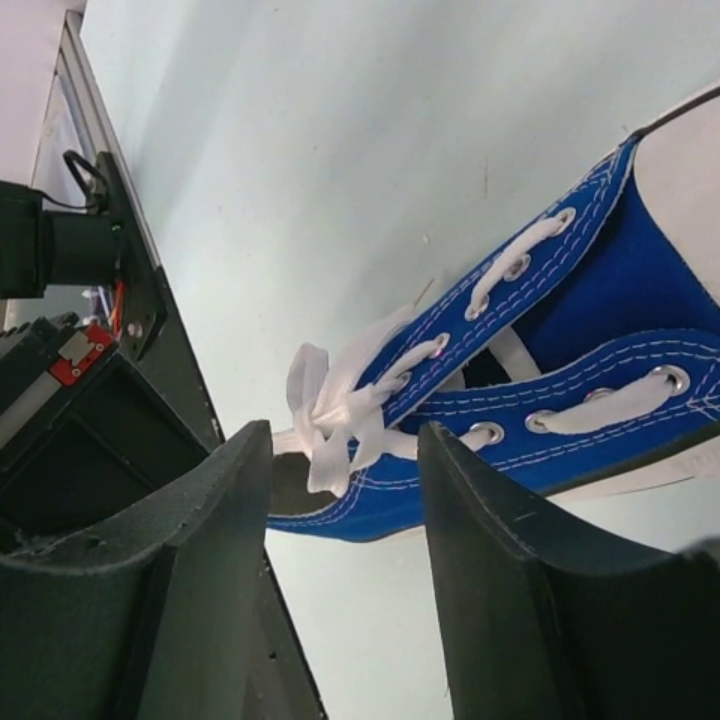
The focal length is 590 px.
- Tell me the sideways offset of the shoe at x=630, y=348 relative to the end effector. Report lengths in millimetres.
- Right by 71 mm.
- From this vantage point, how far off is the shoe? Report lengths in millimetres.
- Around 145 mm.
